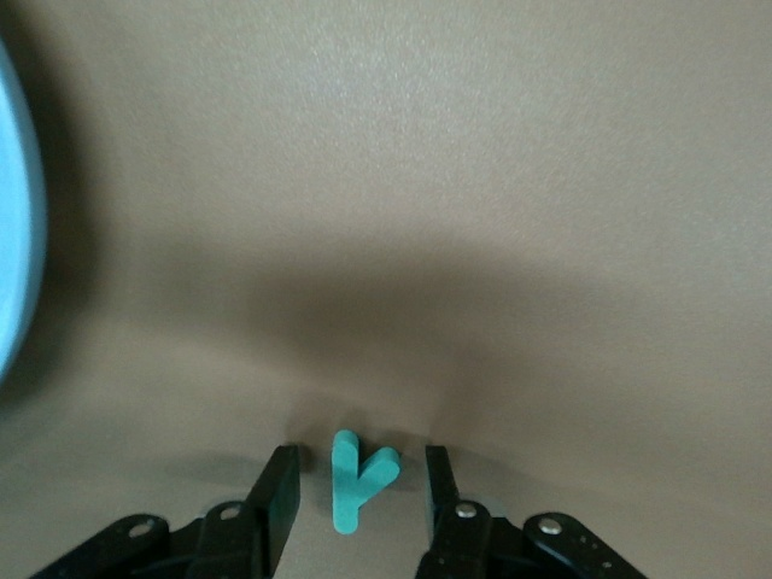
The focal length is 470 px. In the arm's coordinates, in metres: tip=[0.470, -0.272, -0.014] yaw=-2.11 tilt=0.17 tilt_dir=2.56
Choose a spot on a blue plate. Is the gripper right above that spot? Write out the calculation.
Blue plate: at (22, 196)
Where the gripper would land: (360, 471)
Offset right in the picture: about -0.074 m
Offset up in the picture: about 0.099 m
Picture right, in the arm's axes = (cos(yaw), sin(yaw)) = (cos(-2.11), sin(-2.11)) = (-0.513, -0.858)
Picture up, in the arm's axes = (-sin(yaw), cos(yaw)) = (0.858, -0.513)
Move = offset right * picture right + offset up * picture up = -0.074 * (-0.513, -0.858) + 0.099 * (0.858, -0.513) = (0.123, 0.013) m
Target = tip + move = (0.470, -0.272) + (0.123, 0.013) = (0.593, -0.259) m
Length of the move = sqrt(0.123^2 + 0.013^2) = 0.124 m
Lined up (within 0.02 m)? 0.124 >= 0.02, so no
